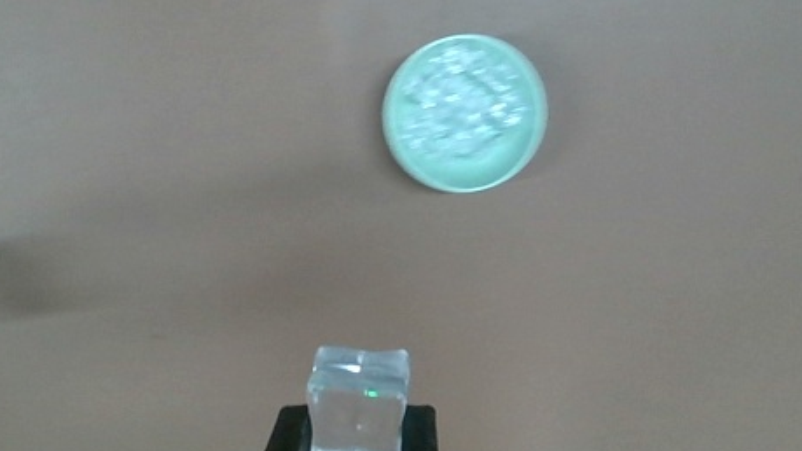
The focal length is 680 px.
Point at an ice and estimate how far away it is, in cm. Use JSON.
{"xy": [355, 387], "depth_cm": 15.6}
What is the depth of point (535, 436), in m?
0.70
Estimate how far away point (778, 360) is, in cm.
67.9
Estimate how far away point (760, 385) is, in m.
0.68
